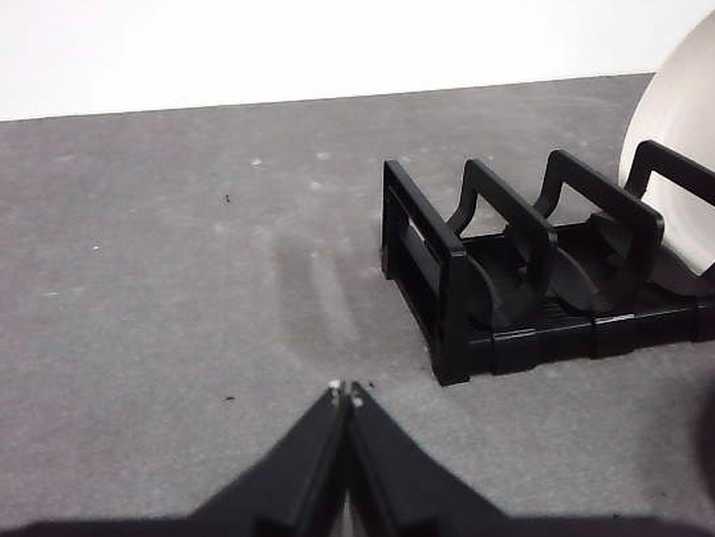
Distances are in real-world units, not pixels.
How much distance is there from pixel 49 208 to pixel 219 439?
1.019ft

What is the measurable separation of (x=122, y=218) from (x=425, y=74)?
462 millimetres

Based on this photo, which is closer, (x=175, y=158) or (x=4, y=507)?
(x=4, y=507)

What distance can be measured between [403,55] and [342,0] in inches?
3.98

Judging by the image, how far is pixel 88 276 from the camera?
0.397 meters

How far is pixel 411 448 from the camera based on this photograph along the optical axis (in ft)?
0.318

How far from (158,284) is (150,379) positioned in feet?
0.311

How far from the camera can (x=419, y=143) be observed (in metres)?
0.616

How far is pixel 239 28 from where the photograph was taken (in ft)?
2.319

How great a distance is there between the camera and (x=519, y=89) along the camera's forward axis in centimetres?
77.9

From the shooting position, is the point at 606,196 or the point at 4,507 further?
the point at 606,196

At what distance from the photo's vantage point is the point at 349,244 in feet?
1.427

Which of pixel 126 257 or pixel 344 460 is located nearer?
pixel 344 460

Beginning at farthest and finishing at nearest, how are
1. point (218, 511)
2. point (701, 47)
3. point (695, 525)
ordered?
1. point (701, 47)
2. point (695, 525)
3. point (218, 511)

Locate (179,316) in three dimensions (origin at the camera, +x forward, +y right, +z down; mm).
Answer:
(358, -106, 29)

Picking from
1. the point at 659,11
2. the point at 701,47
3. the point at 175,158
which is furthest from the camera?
the point at 659,11

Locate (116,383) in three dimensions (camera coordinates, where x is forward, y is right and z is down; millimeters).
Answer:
(308, -124, 60)

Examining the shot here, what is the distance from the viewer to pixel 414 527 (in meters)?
0.065

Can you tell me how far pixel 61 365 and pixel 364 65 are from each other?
561mm

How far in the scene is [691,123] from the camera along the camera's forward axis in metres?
0.416

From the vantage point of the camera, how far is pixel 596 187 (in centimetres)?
34.6

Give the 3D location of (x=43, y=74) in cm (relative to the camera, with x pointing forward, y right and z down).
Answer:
(68.7, -35.8, -22.1)

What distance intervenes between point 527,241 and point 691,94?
207mm
